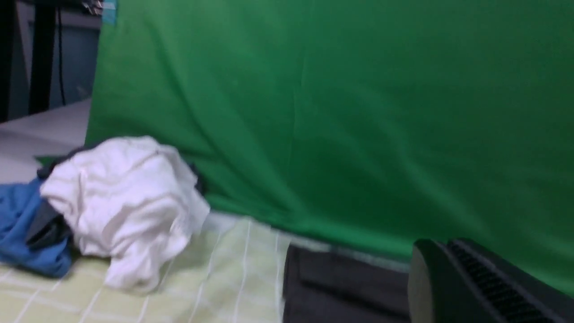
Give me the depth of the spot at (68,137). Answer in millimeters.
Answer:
837 mm
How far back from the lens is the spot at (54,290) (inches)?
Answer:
15.4 in
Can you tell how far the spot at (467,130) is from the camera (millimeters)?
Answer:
648 mm
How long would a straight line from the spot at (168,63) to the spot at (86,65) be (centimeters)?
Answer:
85.3 cm
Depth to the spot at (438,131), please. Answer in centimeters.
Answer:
64.9 cm
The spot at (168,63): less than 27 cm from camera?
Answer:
No
